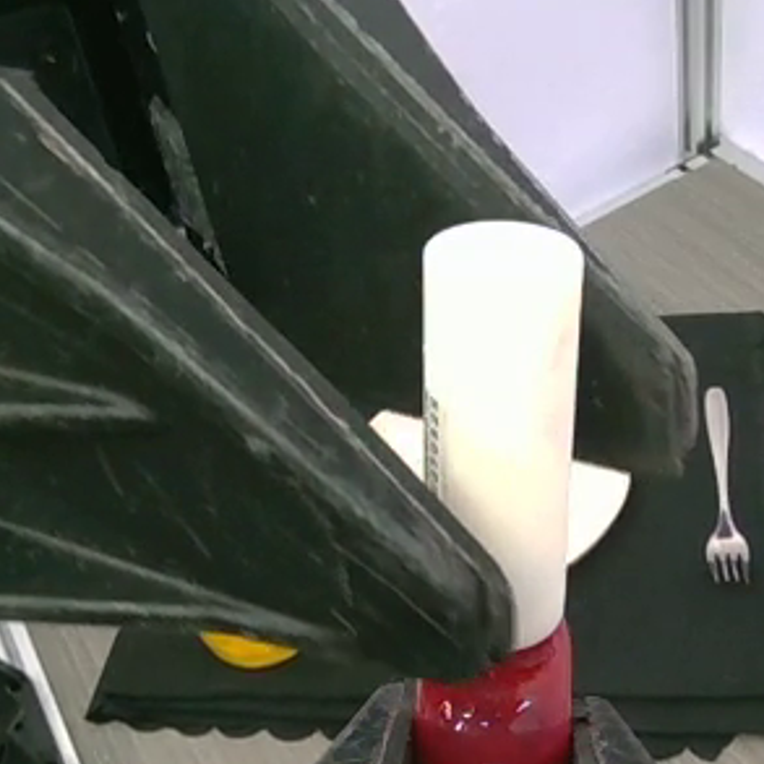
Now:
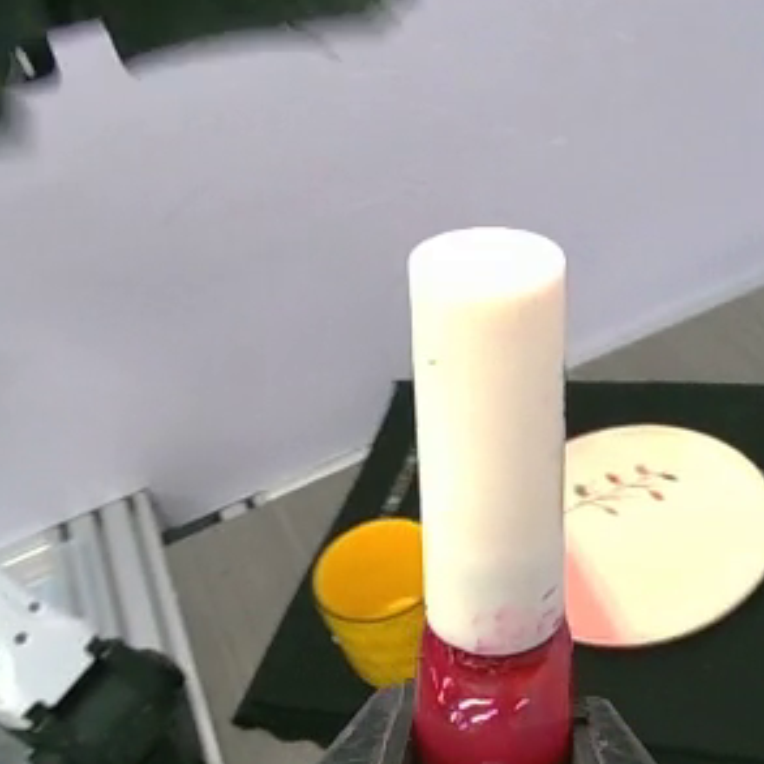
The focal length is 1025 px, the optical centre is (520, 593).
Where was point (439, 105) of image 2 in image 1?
hidden
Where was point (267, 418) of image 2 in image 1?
hidden
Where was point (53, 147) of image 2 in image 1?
out of view
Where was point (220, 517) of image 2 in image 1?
hidden
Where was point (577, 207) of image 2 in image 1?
hidden
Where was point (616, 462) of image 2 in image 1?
hidden
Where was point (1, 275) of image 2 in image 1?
out of view
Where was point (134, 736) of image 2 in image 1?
out of view
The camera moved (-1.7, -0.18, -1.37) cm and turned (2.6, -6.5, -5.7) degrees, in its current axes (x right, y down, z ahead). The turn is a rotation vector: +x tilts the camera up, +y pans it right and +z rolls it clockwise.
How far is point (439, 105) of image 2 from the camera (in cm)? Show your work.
Same point in image 1: hidden, so can't triangulate
Depth by eye ≈ 75.3 cm
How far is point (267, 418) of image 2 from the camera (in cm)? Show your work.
Same point in image 1: hidden, so can't triangulate
Depth by eye ≈ 87.8 cm
